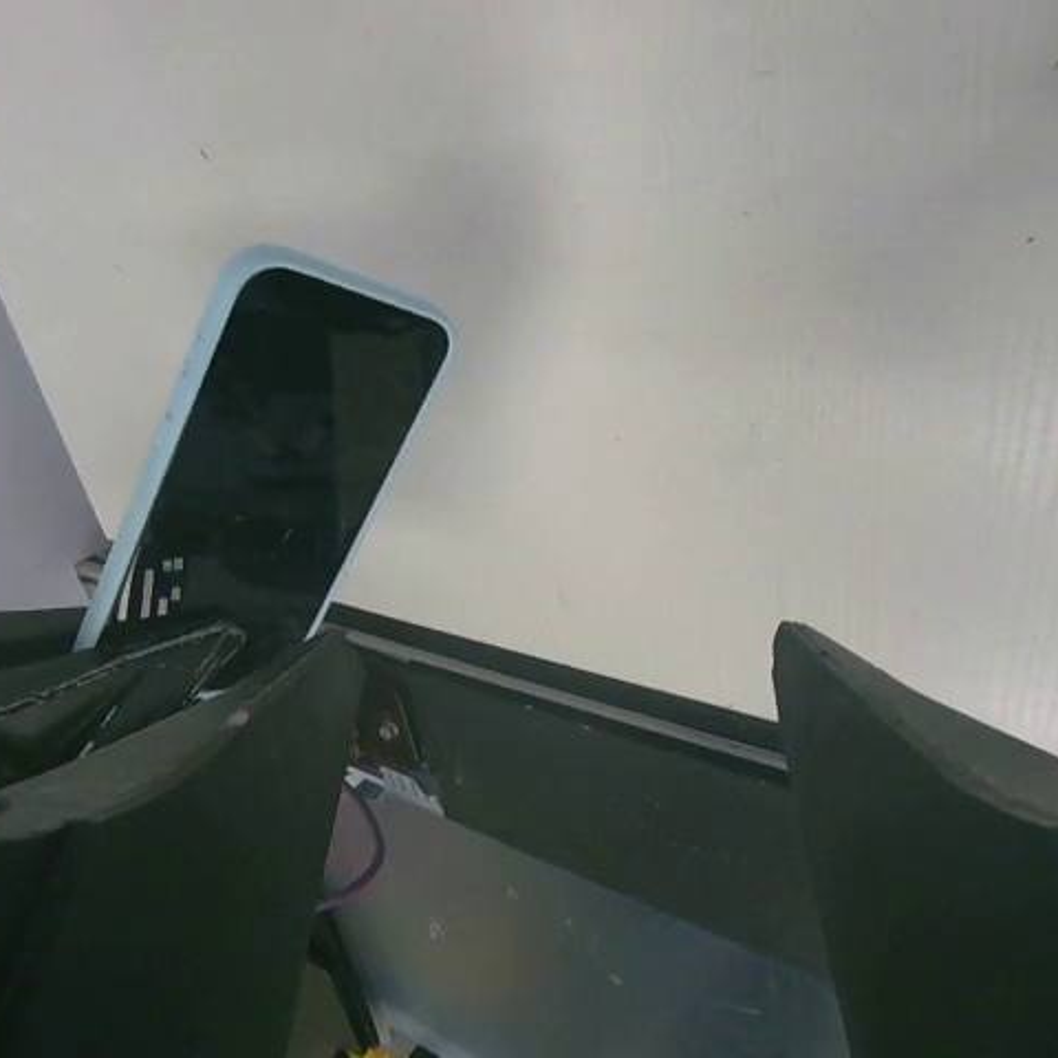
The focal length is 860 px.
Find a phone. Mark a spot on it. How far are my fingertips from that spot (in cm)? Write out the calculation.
Where the fingertips would meet: pixel (565, 642), depth ≈ 14.9 cm
Phone: pixel (314, 364), depth ≈ 25.8 cm
Ahead = object depth - fingertip depth = 25.8 - 14.9 = 10.9 cm
Right of the fingertips ≈ -7.7 cm
Down from the fingertips ≈ -7.0 cm
Distance = √(ahead² + right² + down²) = √(10.9² + (-7.7)² + (-7.0)²) = 15.1 cm
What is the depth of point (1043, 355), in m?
0.265
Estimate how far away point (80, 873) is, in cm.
6.6
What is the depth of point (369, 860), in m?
0.699
